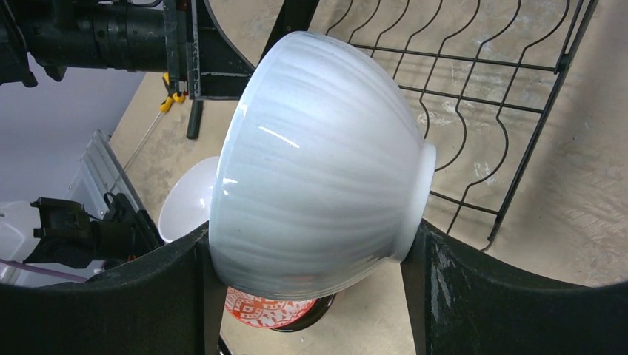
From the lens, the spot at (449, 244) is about 3.9 in away.
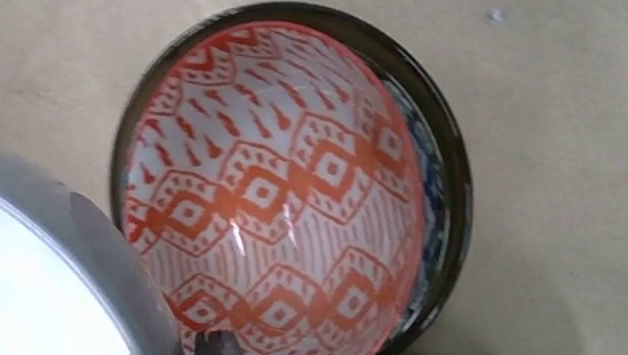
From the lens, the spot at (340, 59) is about 7.7 in away.
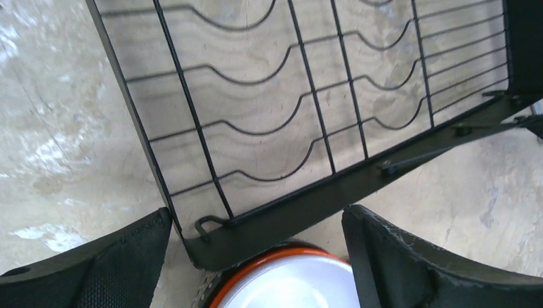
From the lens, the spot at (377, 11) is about 11.0 in away.
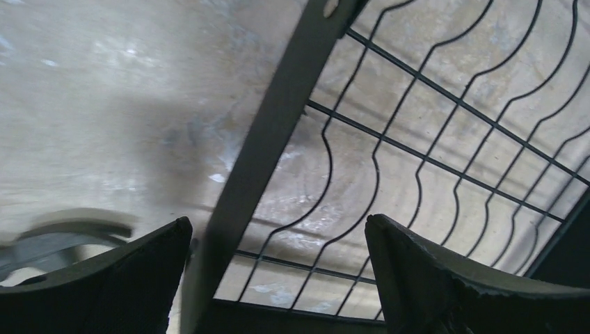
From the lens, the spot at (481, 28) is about 7.3 in away.
